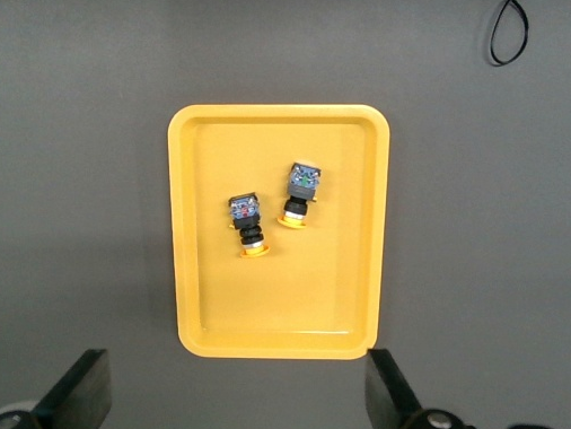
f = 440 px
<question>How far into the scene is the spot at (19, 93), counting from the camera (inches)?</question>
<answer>20.9</answer>
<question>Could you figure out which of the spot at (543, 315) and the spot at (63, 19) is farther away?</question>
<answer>spot at (543, 315)</answer>
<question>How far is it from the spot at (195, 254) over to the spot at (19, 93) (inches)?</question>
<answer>12.0</answer>
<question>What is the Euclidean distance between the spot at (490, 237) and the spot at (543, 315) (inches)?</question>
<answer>5.4</answer>
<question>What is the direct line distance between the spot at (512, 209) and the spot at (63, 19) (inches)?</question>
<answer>24.1</answer>
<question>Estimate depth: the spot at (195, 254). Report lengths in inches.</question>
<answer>22.8</answer>
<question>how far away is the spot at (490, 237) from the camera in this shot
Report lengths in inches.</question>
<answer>23.0</answer>
